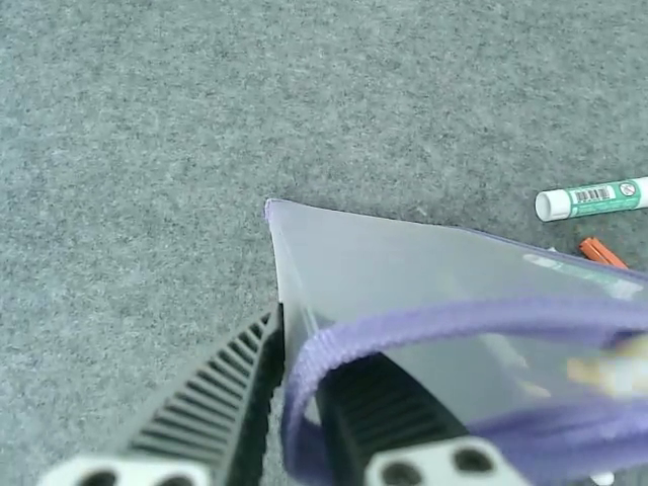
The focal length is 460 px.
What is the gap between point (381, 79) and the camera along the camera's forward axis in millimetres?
343

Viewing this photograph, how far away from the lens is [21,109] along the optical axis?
1.083 ft

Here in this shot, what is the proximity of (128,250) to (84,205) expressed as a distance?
0.046 metres

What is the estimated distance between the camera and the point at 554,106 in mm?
337

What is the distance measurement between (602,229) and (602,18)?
0.597 ft

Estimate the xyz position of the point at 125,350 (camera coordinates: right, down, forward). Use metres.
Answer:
(-0.120, 0.066, 0.280)

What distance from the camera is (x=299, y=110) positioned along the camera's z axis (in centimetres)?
33.3

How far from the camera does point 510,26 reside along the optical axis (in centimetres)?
36.0

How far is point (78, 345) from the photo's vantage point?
280 millimetres

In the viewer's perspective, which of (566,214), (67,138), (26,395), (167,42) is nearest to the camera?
(26,395)

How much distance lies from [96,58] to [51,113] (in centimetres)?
5.5

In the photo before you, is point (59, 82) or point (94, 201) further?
point (59, 82)

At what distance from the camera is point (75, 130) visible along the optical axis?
1.068ft

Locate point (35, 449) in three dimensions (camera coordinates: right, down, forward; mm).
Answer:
(-164, 118, 262)

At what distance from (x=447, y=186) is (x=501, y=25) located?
5.85 inches

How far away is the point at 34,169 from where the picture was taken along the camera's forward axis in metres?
0.316

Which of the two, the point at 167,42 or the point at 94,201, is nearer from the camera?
the point at 94,201
